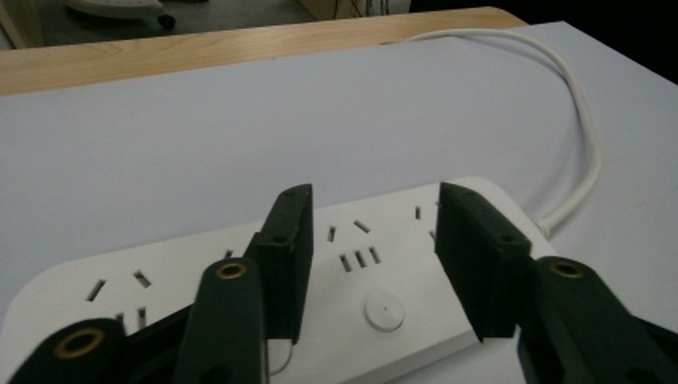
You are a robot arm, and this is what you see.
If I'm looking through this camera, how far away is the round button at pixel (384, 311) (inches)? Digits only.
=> 4.9
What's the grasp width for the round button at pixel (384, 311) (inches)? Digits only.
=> 0.5
